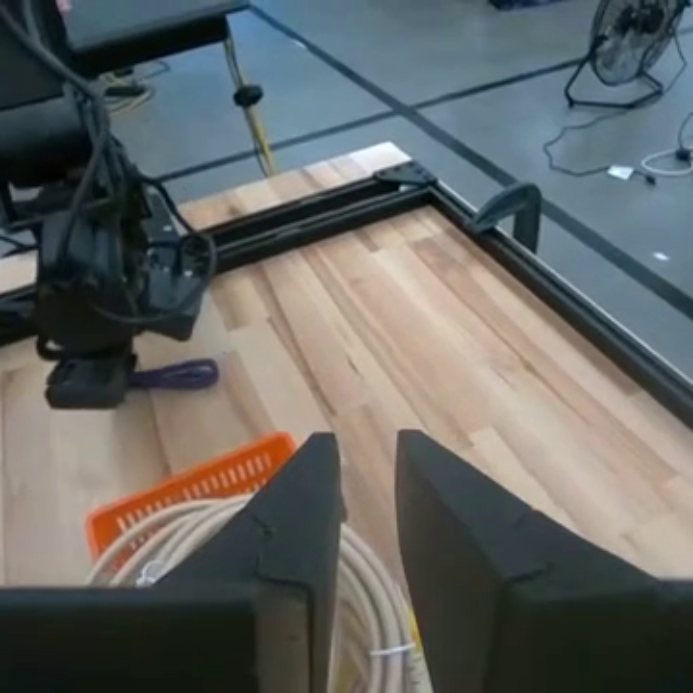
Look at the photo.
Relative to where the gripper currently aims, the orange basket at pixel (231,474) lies 7.0 centimeters left and 19.5 centimeters down.
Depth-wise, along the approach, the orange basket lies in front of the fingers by 30.7 centimeters.
